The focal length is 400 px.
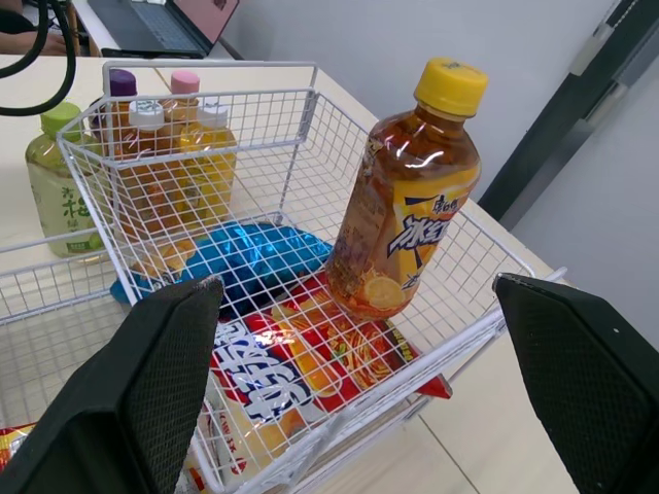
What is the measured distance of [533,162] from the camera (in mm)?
750

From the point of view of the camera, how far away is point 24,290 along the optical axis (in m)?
0.361

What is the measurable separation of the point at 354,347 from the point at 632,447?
0.248 meters

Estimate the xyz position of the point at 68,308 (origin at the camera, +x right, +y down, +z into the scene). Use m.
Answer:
(-0.236, 0.053, 0.363)

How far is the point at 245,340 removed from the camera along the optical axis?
0.909ft

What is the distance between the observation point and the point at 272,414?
0.830ft

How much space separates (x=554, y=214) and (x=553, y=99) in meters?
0.212

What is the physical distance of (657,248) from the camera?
0.656 m

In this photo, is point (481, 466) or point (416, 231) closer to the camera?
point (416, 231)

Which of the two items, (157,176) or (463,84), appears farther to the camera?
(157,176)

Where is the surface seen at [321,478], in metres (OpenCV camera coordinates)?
(-0.005, 0.180, 0.316)

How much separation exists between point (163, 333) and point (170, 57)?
1.211 metres

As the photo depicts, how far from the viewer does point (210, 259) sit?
313mm

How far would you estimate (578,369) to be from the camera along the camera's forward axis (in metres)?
0.070

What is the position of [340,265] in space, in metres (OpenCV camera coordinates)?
(0.007, 0.010, 0.259)

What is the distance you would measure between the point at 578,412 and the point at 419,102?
160 millimetres

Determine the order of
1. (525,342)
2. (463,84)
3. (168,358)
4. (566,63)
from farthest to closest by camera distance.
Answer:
(566,63)
(463,84)
(525,342)
(168,358)

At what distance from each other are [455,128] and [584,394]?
0.155 m

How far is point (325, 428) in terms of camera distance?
15.9 cm

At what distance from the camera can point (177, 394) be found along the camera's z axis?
0.074 meters

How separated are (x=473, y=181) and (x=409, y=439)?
0.266 metres

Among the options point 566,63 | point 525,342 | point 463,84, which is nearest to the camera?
point 525,342

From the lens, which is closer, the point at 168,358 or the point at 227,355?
the point at 168,358
